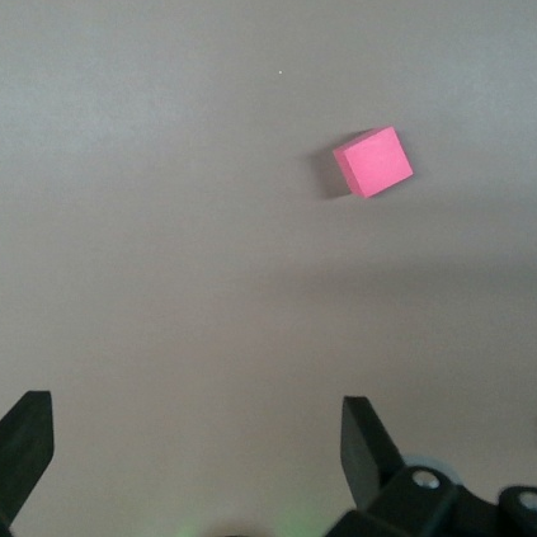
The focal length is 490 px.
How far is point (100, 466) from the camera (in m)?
0.672
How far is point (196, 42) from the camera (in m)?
0.571
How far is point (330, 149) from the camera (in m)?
0.591
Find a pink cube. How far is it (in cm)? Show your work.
Pixel: (372, 161)
Endpoints: (344, 176), (402, 147)
Size in pixels = sqrt((402 - 344)^2 + (176 - 147)^2) = 65 px
True size: about 7.0 cm
Distance = focal length * true size / size in pixels = 490 * 7.0 / 65 = 52.8 cm
